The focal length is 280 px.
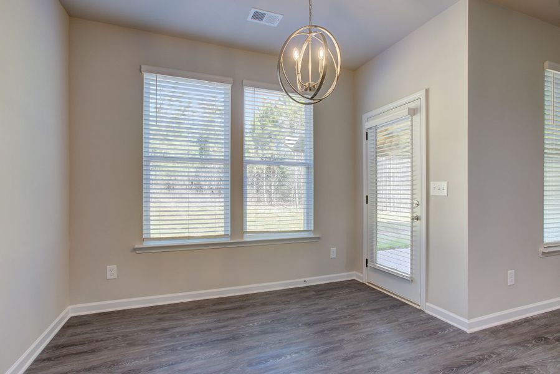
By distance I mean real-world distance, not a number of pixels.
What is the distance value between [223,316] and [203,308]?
299mm

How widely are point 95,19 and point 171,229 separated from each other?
7.08ft

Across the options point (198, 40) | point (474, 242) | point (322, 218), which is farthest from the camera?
point (322, 218)

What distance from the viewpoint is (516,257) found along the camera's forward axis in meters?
2.62

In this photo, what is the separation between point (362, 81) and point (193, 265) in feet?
10.1

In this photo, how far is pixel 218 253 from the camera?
10.4 feet

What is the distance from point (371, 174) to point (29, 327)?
11.4ft

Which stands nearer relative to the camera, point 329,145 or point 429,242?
point 429,242

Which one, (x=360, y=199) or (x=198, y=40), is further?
(x=360, y=199)

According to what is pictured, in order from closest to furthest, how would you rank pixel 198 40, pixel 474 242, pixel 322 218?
pixel 474 242 → pixel 198 40 → pixel 322 218

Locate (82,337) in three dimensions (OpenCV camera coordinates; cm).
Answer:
(-158, 121, 228)

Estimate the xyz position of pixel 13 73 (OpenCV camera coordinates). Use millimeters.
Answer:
(-1698, -720, 1812)

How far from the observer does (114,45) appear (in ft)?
9.30

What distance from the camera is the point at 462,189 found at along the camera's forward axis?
7.98ft

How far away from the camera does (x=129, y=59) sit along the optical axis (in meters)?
2.88

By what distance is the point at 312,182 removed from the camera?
361cm

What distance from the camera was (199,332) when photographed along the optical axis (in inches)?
93.5

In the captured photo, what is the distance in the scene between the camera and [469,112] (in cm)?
241

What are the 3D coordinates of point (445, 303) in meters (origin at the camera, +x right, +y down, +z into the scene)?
(1.50, 1.06, 2.58)

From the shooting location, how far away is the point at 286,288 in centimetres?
342

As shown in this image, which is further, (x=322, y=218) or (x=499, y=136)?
(x=322, y=218)

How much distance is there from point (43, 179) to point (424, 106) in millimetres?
3370

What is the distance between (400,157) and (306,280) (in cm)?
184
